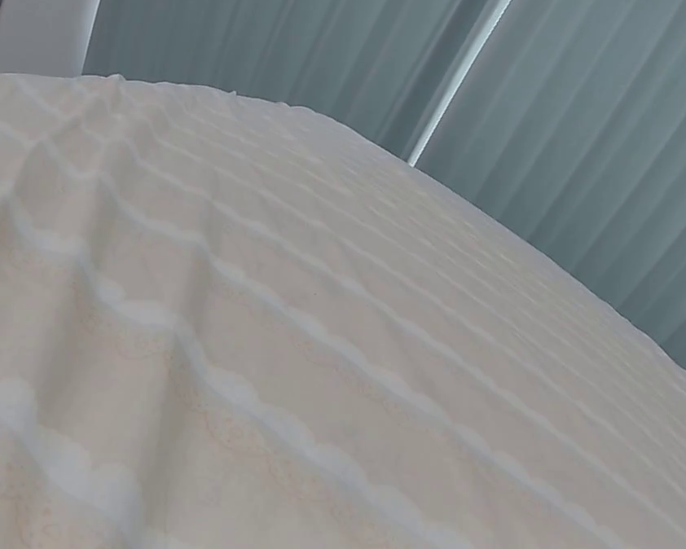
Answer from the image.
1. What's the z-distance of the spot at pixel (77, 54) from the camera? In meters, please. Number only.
1.764
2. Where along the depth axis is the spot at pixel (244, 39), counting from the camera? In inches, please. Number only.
60.9
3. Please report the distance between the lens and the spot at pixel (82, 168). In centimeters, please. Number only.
28.4
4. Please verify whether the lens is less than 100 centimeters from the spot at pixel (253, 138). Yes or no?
yes
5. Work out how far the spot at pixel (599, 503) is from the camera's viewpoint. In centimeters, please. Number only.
22.6
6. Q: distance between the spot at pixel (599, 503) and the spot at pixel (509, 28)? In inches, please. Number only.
56.0
